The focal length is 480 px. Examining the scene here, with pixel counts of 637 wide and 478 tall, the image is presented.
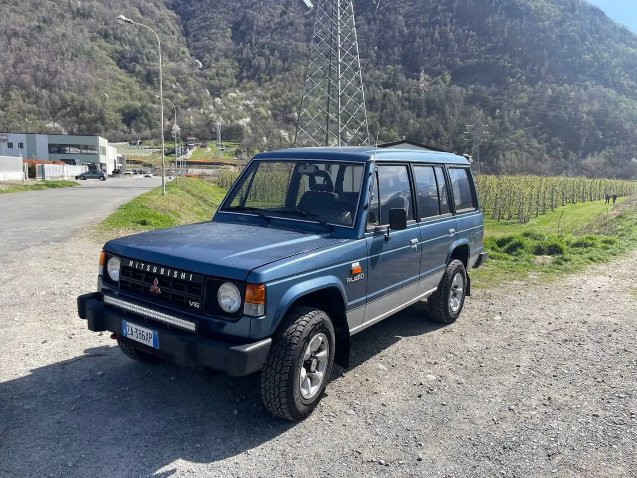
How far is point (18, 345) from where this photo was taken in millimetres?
5031

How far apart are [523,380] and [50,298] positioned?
19.9ft

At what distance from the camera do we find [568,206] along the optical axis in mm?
31578

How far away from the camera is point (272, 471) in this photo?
10.3ft

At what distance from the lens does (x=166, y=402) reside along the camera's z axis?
3.98 metres

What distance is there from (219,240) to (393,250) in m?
1.73

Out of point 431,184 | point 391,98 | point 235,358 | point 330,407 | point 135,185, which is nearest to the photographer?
point 235,358

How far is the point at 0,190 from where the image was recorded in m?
29.9

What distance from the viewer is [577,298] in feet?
25.6

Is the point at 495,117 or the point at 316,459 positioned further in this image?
the point at 495,117

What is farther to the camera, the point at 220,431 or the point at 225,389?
the point at 225,389

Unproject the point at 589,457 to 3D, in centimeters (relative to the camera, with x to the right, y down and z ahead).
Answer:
(191, 154, 342)

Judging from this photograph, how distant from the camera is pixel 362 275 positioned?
4.31m

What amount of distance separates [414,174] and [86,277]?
5.66 meters

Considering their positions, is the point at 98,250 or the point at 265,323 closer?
the point at 265,323

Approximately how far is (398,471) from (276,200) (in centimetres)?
286

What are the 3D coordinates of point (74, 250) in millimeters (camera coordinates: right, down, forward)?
(-5189, 250, 10328)

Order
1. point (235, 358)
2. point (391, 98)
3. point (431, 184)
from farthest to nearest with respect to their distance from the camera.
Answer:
point (391, 98), point (431, 184), point (235, 358)

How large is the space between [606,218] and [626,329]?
15.5 metres

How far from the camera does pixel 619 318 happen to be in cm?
682

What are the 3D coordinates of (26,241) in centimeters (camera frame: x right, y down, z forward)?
(-679, 6, 1127)

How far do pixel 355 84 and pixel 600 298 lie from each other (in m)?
26.6

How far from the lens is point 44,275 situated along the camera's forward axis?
315 inches
